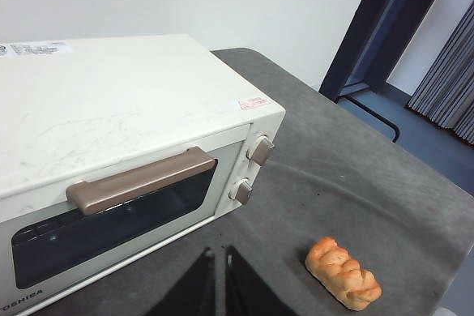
What is the depth gap between the gripper fingertips and the bread at (343, 273), along the approach direction only? Along where the gripper points, the separation between its tips and the bread at (343, 273) is 314 millimetres.
Teleop check: in the wrist view, should I jog up or down to line up with the bread at (343, 273), and how far? On the wrist cam picture, the bread at (343, 273) is away from where the fingers aim, vertically, by 235 millimetres down.
what sideways move puts the gripper in line with the bread at (343, 273)? Measured sideways from the fingers, the position of the bread at (343, 273) is 164 millimetres right.
